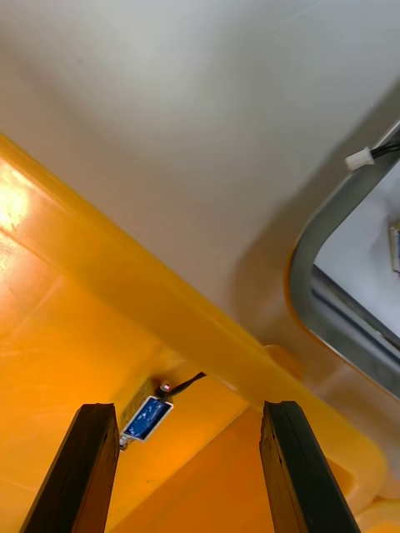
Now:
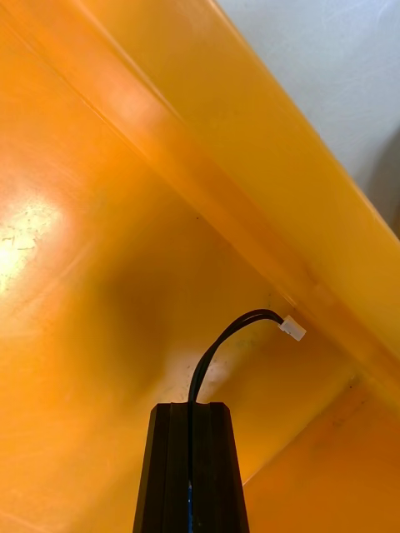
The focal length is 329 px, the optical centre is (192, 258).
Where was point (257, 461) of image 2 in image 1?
[202, 445]
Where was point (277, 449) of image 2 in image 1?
[218, 436]
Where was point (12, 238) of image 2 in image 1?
out of view
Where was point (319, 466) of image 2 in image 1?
[245, 451]
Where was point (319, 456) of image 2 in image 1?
[247, 443]
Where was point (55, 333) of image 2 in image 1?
[35, 356]
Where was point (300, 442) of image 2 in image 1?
[235, 432]
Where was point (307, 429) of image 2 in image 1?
[242, 421]
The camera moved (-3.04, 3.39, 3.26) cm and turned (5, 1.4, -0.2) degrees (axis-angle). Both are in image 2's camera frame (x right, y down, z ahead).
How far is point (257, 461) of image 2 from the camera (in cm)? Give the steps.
In image 1: (202, 445)
Lens distortion: small
Corrected for the turn = (202, 445) rotated by (-5, -1.4, 0.2) degrees = (194, 485)
Disparity in x = 194 − 257 = -63 px
Pixels from centre = 194 − 192 = 2 px
Depth = (focal length × move right − pixels from centre × move ahead) / disparity = (329 × (-3.04) − 2 × 3.26) / (-63) = (-1000.16 − 6.52) / (-63) = -1006.68 / (-63) = 16.0 cm
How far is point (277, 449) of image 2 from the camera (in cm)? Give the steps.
In image 1: (218, 436)
Lens distortion: small
Corrected for the turn = (218, 436) rotated by (-5, -1.4, 0.2) degrees = (210, 475)
Disparity in x = 210 − 277 = -67 px
Pixels from centre = 210 − 192 = 18 px
Depth = (focal length × move right − pixels from centre × move ahead) / disparity = (329 × (-3.04) − 18 × 3.26) / (-67) = (-1000.16 − 58.68) / (-67) = -1058.84 / (-67) = 15.8 cm
